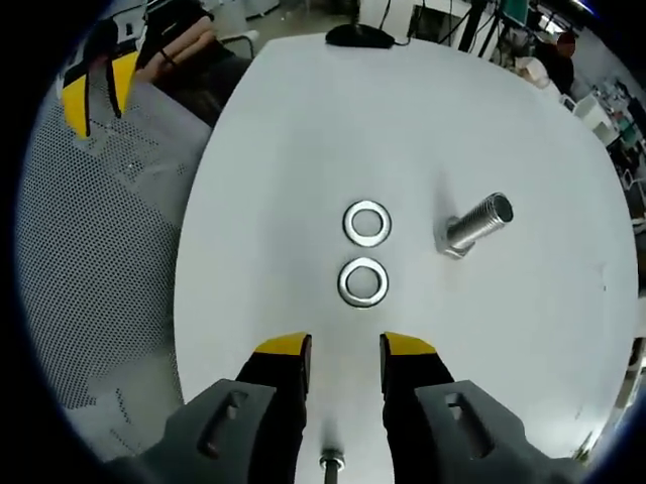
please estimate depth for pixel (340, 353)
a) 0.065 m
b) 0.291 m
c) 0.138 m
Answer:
c) 0.138 m
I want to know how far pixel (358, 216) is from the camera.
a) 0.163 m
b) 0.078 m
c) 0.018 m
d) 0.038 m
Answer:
a) 0.163 m
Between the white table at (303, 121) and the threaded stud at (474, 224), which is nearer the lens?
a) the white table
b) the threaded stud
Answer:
b) the threaded stud
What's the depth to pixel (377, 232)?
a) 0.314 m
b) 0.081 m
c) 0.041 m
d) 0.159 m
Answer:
d) 0.159 m
